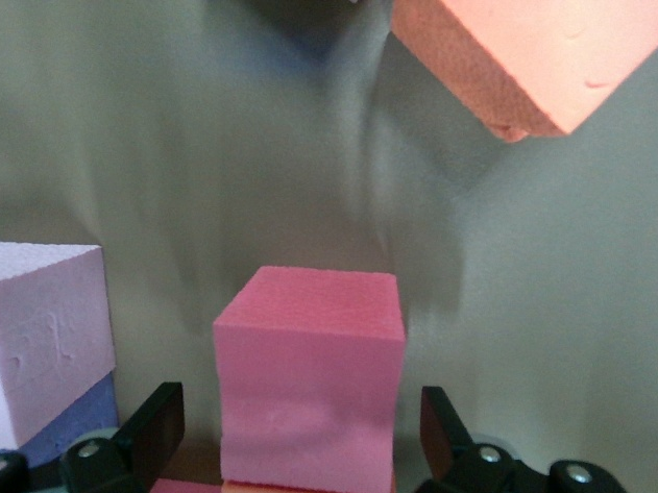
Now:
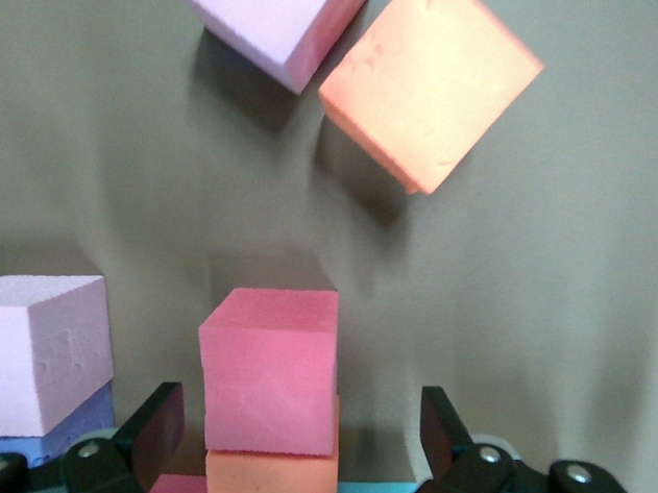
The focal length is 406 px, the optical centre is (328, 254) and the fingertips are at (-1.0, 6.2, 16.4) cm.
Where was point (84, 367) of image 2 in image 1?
[75, 358]
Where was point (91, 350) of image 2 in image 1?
[84, 337]
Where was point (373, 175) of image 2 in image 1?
[453, 118]
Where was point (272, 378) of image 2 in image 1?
[312, 394]
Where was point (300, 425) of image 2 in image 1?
[348, 456]
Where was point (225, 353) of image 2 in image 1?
[249, 359]
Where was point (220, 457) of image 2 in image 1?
[241, 490]
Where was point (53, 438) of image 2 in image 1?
[34, 448]
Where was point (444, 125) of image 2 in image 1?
[605, 19]
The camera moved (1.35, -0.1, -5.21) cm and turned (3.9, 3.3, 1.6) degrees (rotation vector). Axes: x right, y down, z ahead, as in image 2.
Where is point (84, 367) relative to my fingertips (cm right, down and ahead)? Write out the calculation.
Match in image 1: (75, 358)
Lens distortion: small
Without the rotation = (75, 358) rotated by (-3.9, -3.3, -1.6) degrees = (39, 401)
Disparity in x = 39 - 84 = -45 px
Pixels from centre = 39 - 328 = -289 px
Depth = (focal length × move right - pixels from centre × move ahead) / disparity = (406 × 1.35 - (-289) × (-5.21)) / (-45) = (548.1 - 1505.69) / (-45) = -957.59 / (-45) = 21.3 cm
Right of the camera = (x - centre x) × depth / focal length = (84 - 328) × 21.3 / 406 = -12.8 cm
Down from the camera = (y - centre y) × depth / focal length = (367 - 254) × 21.3 / 406 = 5.9 cm
Offset = (right, down, depth) - fingertips = (-12.8, 5.9, 21.3) - (-1.0, 6.2, 16.4) = (-11.8, -0.3, 4.9) cm
Would the fingertips close on that exact spot? no
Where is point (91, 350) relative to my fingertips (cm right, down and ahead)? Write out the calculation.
Match in image 1: (84, 337)
Lens distortion: small
Without the rotation = (84, 337) rotated by (-3.9, -3.3, -1.6) degrees = (49, 378)
Disparity in x = 49 - 91 = -42 px
Pixels from centre = 49 - 328 = -279 px
Depth = (focal length × move right - pixels from centre × move ahead) / disparity = (406 × 1.35 - (-279) × (-5.21)) / (-42) = (548.1 - 1453.59) / (-42) = -905.49 / (-42) = 21.6 cm
Right of the camera ≈ -12.8 cm
Down from the camera ≈ 5.2 cm
Offset = (right, down, depth) - fingertips = (-12.8, 5.2, 21.6) - (-1.0, 6.2, 16.4) = (-11.8, -1.0, 5.2) cm
Would the fingertips close on that exact spot? no
